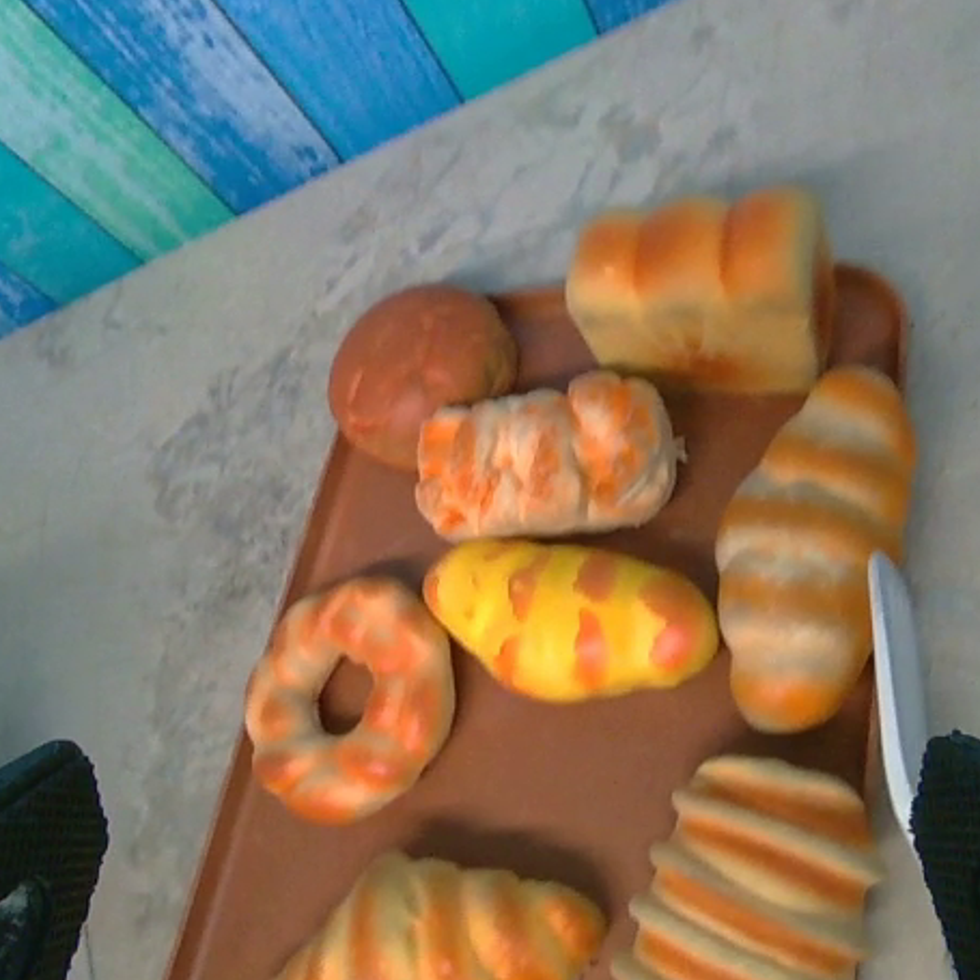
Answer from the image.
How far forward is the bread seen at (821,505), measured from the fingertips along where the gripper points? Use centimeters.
17.7
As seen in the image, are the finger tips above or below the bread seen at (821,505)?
below
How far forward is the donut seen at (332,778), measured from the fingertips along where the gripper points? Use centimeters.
17.8
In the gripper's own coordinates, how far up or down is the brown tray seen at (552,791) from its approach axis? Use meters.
0.178 down
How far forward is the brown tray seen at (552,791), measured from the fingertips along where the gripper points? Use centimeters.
16.4
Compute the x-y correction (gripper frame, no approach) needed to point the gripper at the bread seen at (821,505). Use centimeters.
10.4 right, 5.9 down
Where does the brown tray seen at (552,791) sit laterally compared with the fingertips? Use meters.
0.019 right
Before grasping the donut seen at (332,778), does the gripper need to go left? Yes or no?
yes
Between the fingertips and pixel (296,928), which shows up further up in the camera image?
the fingertips
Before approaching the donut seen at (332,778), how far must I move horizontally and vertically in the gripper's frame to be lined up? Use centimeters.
6.9 left, 18.7 down
